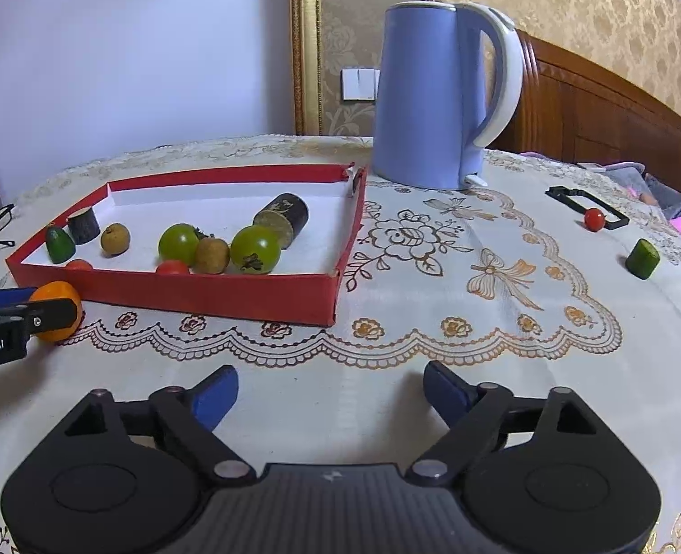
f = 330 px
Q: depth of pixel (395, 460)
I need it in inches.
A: Roughly 4.8in from the viewpoint.
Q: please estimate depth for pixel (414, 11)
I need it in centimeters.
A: I'd estimate 28.1cm.
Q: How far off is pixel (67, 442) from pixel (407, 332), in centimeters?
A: My estimate is 16.8cm.
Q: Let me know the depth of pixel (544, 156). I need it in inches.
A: About 33.7in.
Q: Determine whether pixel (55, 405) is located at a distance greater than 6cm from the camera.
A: Yes.
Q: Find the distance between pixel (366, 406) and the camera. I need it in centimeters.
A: It's about 14.6cm away.
